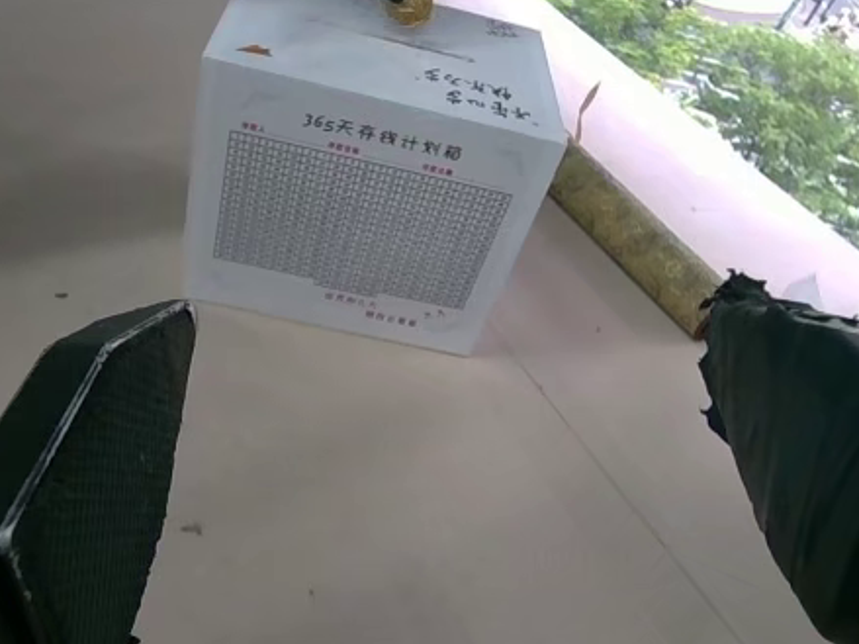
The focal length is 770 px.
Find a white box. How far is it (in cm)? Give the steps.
Position in the image: (376, 159)
Opposite edges: (195, 122), (542, 195)
Size in the image = sqrt((542 - 195)^2 + (195 - 122)^2) = 355 px
Real size: about 18.3 cm
Depth = focal length * real size / size in the image = 770 * 18.3 / 355 = 39.7 cm
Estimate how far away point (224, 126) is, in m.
0.384
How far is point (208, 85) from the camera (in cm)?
37.1
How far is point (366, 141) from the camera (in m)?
0.387
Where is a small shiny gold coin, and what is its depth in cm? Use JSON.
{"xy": [411, 12], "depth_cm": 44.5}
